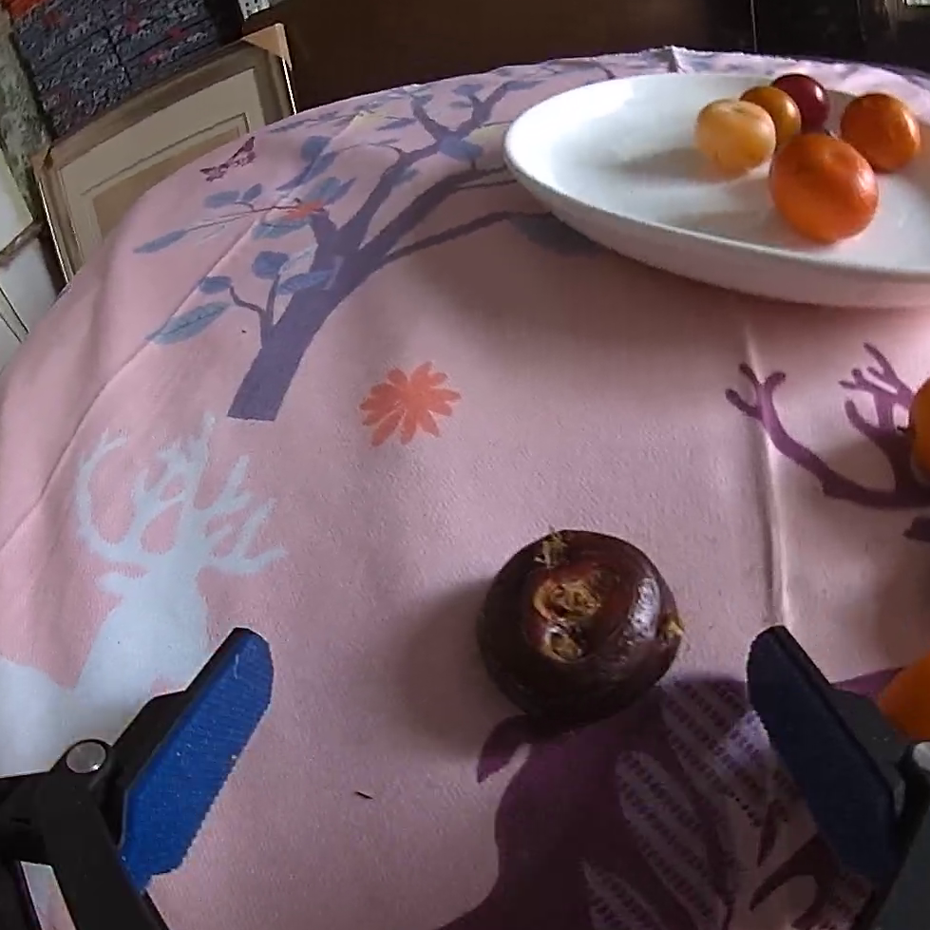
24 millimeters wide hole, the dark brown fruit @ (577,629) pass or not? Nope.
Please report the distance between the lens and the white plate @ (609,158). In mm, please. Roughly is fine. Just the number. 267
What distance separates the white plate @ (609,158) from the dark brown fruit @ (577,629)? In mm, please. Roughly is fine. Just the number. 253
